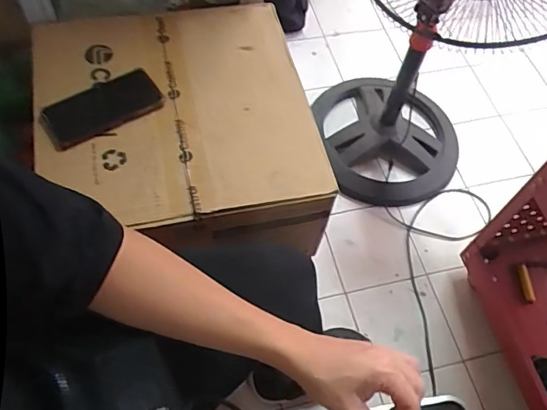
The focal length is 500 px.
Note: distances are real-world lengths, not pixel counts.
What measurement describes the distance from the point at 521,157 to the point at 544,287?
0.423m

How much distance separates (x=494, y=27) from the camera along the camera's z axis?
3.199ft

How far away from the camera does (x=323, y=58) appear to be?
4.940 ft

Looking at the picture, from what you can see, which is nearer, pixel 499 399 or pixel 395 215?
pixel 499 399

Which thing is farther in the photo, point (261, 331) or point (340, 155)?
point (340, 155)

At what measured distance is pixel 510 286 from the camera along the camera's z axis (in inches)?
43.84

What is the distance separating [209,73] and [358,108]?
705mm

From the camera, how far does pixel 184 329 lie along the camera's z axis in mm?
462

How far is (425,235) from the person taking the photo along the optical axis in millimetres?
1224

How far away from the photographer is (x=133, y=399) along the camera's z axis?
1.449 feet

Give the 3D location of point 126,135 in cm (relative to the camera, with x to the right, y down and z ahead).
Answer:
(-21.4, -10.1, 72.8)

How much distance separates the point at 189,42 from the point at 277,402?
0.711 meters

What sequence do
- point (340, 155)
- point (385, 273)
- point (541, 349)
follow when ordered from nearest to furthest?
1. point (541, 349)
2. point (385, 273)
3. point (340, 155)

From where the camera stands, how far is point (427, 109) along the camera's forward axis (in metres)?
1.361

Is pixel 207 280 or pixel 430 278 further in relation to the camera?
pixel 430 278

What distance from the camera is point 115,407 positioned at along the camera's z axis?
1.415ft

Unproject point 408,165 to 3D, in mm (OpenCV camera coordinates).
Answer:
(348, -102, 1289)

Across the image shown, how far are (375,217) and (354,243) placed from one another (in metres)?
0.090

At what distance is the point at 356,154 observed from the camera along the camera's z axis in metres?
1.311

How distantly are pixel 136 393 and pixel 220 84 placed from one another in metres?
0.487

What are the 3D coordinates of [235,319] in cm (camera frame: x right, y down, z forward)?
(-3.5, 10.5, 45.7)

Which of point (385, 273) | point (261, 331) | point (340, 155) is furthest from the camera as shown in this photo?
point (340, 155)

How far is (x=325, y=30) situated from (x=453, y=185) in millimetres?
674
